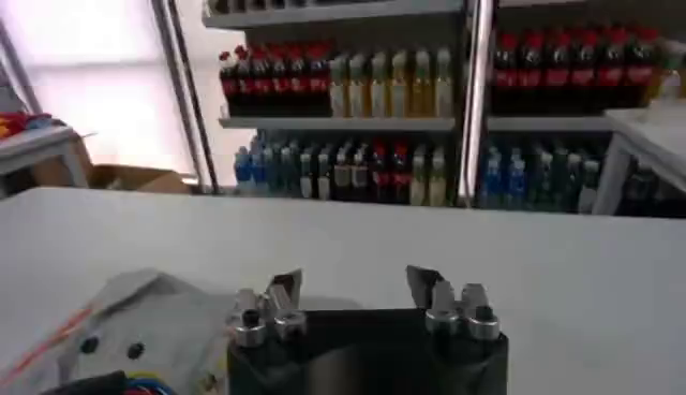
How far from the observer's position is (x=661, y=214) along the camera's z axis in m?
1.130

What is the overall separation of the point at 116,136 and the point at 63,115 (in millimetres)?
421

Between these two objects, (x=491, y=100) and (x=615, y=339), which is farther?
(x=491, y=100)

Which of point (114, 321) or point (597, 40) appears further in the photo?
point (597, 40)

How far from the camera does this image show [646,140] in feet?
2.386

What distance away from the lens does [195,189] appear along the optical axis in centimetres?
235.1

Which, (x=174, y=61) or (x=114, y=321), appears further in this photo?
(x=174, y=61)

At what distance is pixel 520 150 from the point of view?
4.136 feet

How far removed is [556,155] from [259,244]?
1.096 meters

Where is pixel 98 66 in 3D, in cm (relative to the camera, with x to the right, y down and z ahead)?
(-155.1, -85.9, 218.6)

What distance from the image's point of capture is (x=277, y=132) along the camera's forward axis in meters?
1.593

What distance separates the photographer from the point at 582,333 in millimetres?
305

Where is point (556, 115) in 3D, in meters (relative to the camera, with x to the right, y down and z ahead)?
(0.642, -0.271, 1.077)

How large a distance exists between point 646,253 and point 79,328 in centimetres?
59.9

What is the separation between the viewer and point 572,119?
105.0 centimetres

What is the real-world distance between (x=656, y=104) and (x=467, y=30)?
18.99 inches

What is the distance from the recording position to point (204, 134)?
1.341m

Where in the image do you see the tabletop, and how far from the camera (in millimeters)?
[558, 279], 366 millimeters
